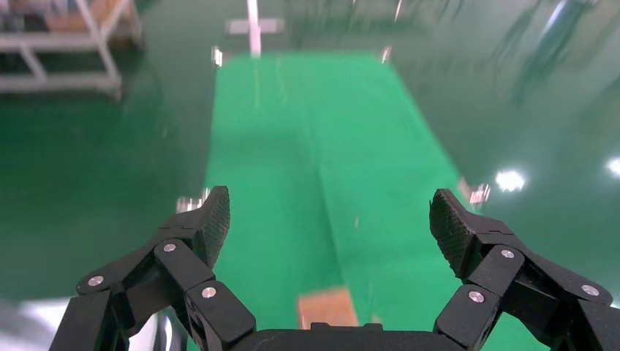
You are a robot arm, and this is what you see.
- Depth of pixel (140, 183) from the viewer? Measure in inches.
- 53.7 in
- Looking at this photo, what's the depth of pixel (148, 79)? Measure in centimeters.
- 187.9 cm
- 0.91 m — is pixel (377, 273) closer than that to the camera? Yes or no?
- yes
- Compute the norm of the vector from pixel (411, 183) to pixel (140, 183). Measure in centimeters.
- 116.3 cm
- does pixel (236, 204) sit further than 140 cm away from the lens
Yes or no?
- no
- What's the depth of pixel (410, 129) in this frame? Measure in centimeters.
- 81.6 cm
